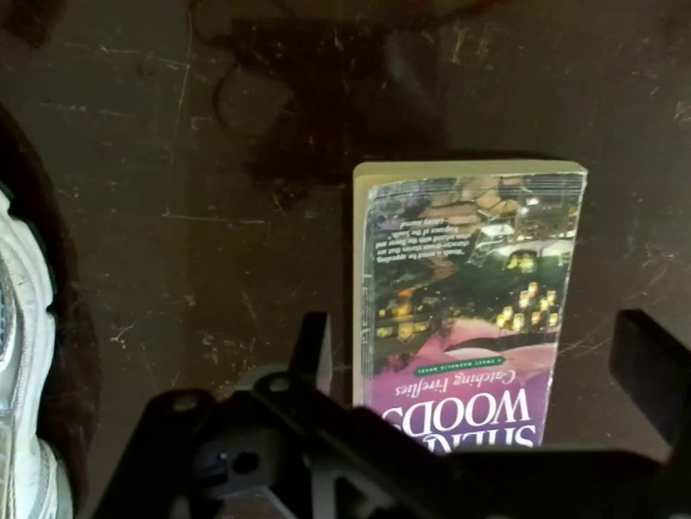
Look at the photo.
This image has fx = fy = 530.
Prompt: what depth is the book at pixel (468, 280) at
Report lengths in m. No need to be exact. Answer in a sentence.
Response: The distance from the camera to the book at pixel (468, 280) is 0.23 m.

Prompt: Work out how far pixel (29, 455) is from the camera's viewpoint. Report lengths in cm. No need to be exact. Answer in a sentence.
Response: Seen from the camera, pixel (29, 455) lies at a depth of 24 cm.

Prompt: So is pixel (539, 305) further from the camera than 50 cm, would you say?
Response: nope

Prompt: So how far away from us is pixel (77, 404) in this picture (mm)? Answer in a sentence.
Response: Pixel (77, 404) is at a depth of 276 mm.

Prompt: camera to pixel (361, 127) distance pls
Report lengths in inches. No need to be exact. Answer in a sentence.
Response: Along the camera's viewing axis, pixel (361, 127) is 9 in out.

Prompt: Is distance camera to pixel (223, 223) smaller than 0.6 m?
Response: yep

